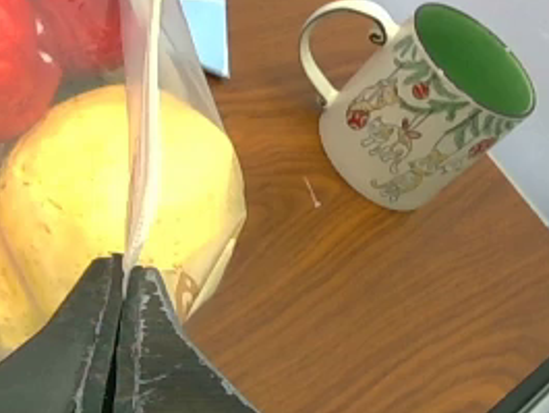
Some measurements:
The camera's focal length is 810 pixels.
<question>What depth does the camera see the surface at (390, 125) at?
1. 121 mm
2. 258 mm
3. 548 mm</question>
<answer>3.</answer>
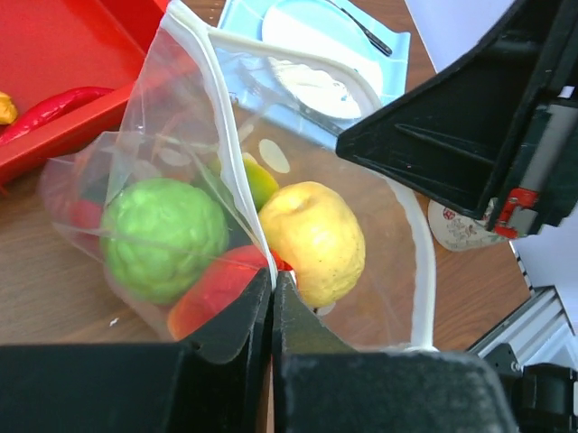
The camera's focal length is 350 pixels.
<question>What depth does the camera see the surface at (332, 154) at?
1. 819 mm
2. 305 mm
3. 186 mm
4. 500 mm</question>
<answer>4.</answer>
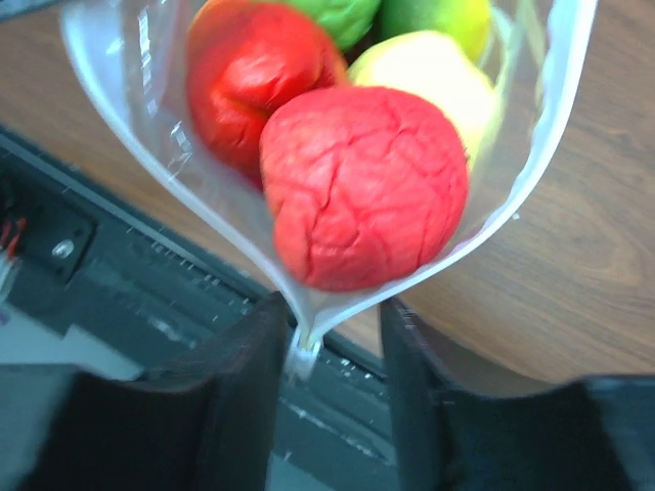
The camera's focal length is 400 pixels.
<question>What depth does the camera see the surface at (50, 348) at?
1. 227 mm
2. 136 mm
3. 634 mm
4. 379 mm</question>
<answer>4.</answer>
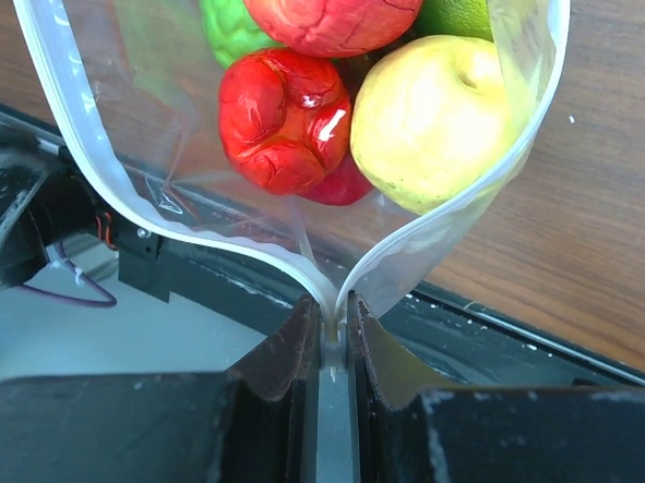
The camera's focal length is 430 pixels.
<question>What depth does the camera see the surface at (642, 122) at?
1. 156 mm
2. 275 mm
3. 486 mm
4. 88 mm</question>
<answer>2.</answer>
